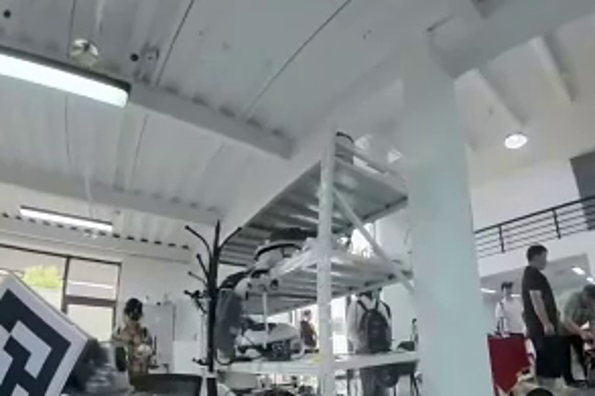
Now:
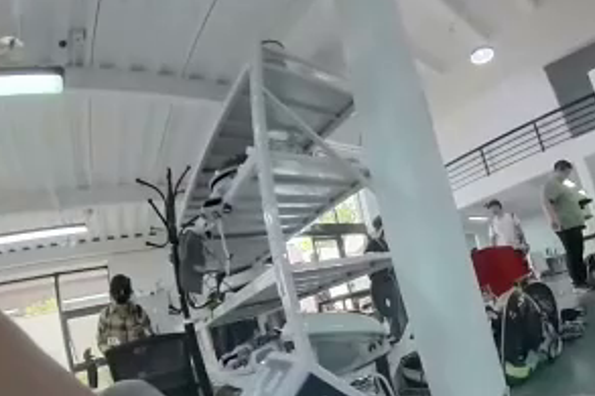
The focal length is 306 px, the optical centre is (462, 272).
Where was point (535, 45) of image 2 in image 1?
[565, 137]
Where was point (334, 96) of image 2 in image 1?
[389, 192]
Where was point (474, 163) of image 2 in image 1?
[491, 238]
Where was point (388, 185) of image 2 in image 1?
[428, 294]
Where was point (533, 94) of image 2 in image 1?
[556, 182]
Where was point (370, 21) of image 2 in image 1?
[434, 128]
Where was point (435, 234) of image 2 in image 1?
[461, 345]
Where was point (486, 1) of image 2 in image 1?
[527, 90]
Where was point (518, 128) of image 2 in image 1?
[538, 213]
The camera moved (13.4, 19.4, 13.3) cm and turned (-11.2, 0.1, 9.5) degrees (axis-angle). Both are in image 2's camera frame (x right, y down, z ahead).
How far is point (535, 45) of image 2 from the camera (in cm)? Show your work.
Same point in image 1: (565, 137)
Lens distortion: too large to triangulate
Depth ≈ 516.8 cm
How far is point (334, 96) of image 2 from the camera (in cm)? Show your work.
Same point in image 1: (389, 192)
Lens distortion: too large to triangulate
Depth ≈ 122.9 cm
